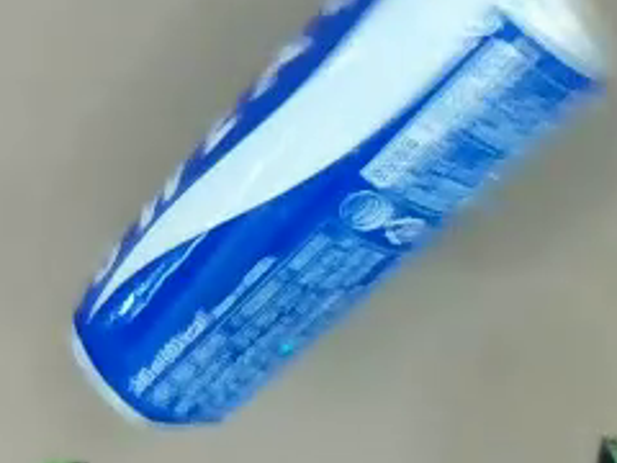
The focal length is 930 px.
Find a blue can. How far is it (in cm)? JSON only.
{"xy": [458, 50], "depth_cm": 15.6}
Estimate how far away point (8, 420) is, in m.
0.28
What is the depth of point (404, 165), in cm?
16.7
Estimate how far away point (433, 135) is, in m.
0.16
